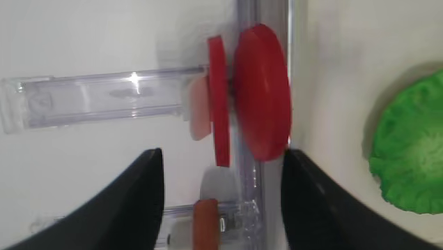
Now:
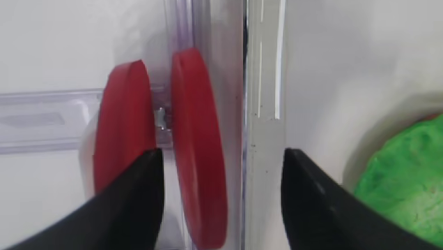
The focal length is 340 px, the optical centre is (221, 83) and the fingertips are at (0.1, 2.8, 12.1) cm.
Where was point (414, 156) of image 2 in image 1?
[417, 107]
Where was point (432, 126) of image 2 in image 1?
[430, 81]
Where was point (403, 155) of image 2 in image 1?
[409, 106]
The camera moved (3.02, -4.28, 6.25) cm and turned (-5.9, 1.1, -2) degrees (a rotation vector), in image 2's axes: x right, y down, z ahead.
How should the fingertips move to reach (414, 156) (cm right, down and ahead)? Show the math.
Match in image 1: (417, 107)
Lens distortion: small
Corrected for the turn = (417, 107) rotated by (5.9, -1.1, 2) degrees = (408, 79)
Shift in y = 79 - 156 = -77 px
Pixels from centre = 79 - 83 = -4 px
Depth = (focal length * move down - pixels from centre * move ahead) / shift = (340 * (-4.28) - (-4) * 6.25) / (-77) = (-1455.2 - (-25)) / (-77) = -1430.2 / (-77) = 18.6 cm
Right of the camera = (x - centre x) * depth / focal length = (414 - 221) * 18.6 / 340 = 10.6 cm
Down from the camera = (y - centre y) * depth / focal length = (156 - 83) * 18.6 / 340 = 4.0 cm
From the fingertips = (right, down, depth) - fingertips = (10.6, 4.0, 18.6) - (0.1, 2.8, 12.1) = (10.5, 1.2, 6.5) cm
If I closed now, would that point be between the fingertips? no
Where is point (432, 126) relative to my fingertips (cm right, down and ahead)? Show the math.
Match in image 1: (430, 81)
Lens distortion: small
Corrected for the turn = (430, 81) rotated by (5.9, -1.1, 2) degrees = (423, 53)
Shift in y = 53 - 126 = -73 px
Pixels from centre = 53 - 83 = -30 px
Depth = (focal length * move down - pixels from centre * move ahead) / shift = (340 * (-4.28) - (-30) * 6.25) / (-73) = (-1455.2 - (-187.5)) / (-73) = -1267.7 / (-73) = 17.4 cm
Right of the camera = (x - centre x) * depth / focal length = (432 - 221) * 17.4 / 340 = 10.8 cm
Down from the camera = (y - centre y) * depth / focal length = (126 - 83) * 17.4 / 340 = 2.2 cm
From the fingertips = (right, down, depth) - fingertips = (10.8, 2.2, 17.4) - (0.1, 2.8, 12.1) = (10.7, -0.6, 5.3) cm
If I closed now, would that point be between the fingertips? no
